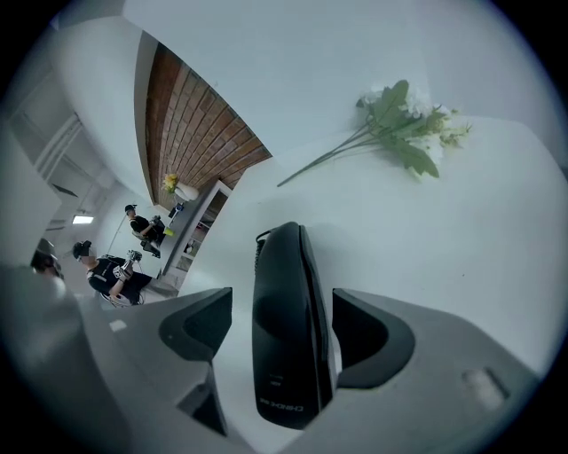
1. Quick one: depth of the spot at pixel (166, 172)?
121.7 centimeters
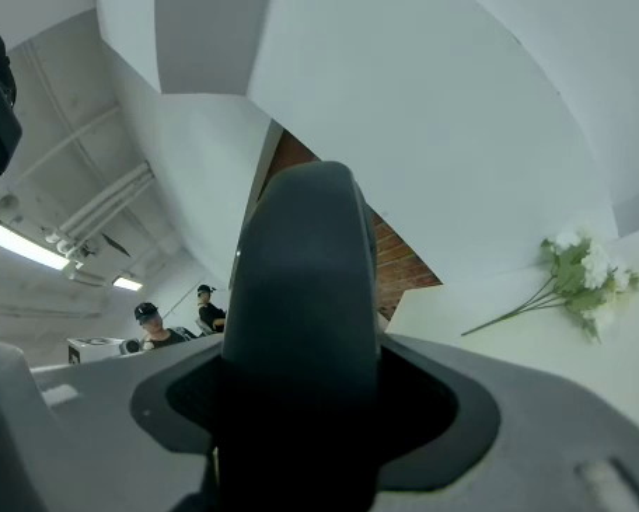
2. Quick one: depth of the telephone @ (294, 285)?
9.3 centimeters
